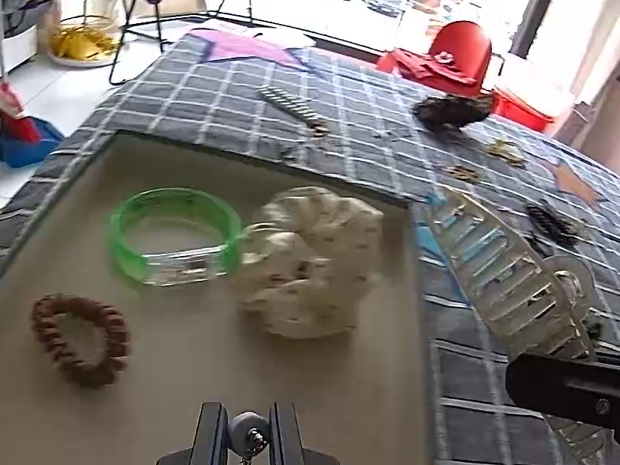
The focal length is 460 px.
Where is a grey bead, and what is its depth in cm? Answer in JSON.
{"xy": [246, 432], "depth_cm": 12.2}
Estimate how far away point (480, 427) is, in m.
0.227
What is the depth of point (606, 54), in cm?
145.7
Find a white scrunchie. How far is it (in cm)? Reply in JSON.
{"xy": [312, 266], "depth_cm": 23.0}
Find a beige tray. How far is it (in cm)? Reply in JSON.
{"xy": [5, 430], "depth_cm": 17.7}
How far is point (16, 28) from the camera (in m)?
1.452
